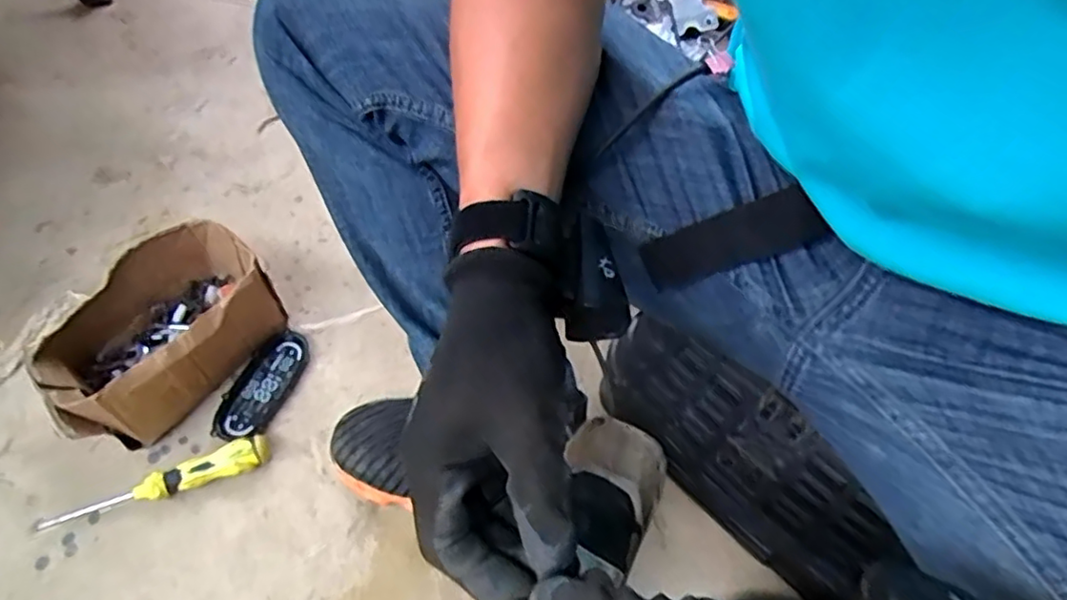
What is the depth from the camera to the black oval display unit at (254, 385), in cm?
65.9
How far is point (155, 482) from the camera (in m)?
0.57
